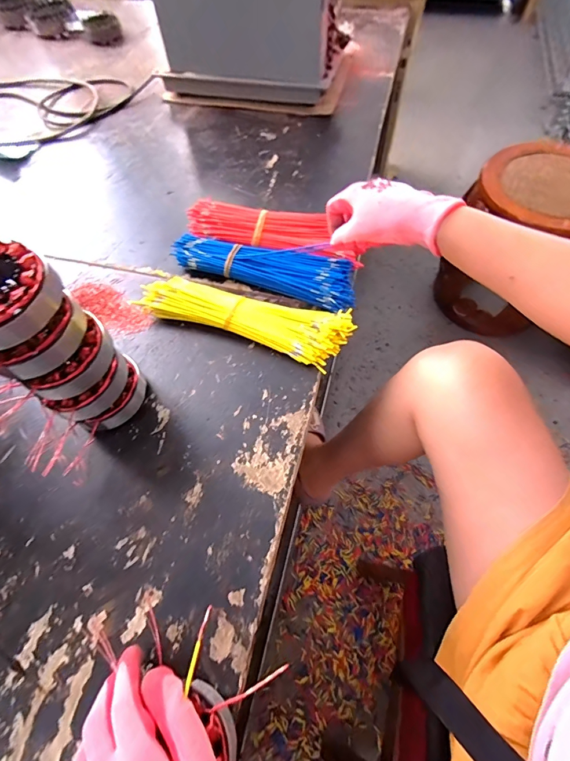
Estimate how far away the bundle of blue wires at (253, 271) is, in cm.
51.8
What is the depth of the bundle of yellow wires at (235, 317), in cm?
47.9
